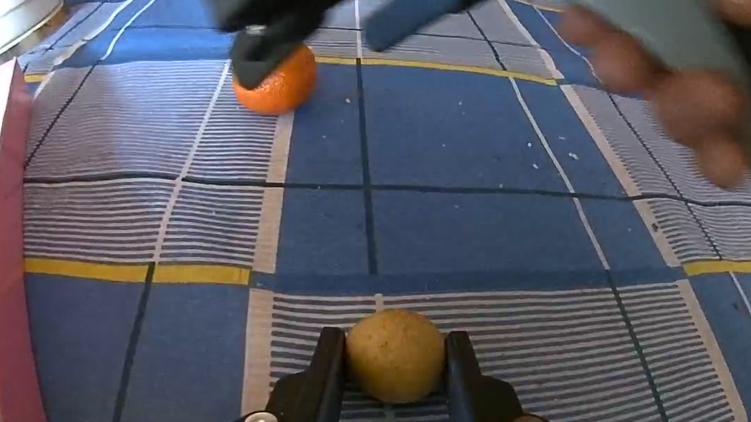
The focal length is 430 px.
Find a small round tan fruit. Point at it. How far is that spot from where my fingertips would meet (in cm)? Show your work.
Where the fingertips would meet: pixel (391, 342), depth ≈ 13.1 cm
Small round tan fruit: pixel (395, 356), depth ≈ 10.6 cm
Forward = object depth − fingertip depth = 10.6 − 13.1 = -2.5 cm
Right of the fingertips ≈ 0.1 cm
Down from the fingertips ≈ -0.3 cm
Straight-line distance = √(forward² + right² + down²) = √((-2.5)² + 0.1² + (-0.3)²) = 2.5 cm
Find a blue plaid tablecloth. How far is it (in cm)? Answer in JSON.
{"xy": [465, 134], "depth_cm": 20.8}
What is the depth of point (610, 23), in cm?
7.6
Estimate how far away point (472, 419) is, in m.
0.08
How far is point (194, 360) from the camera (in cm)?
11.4
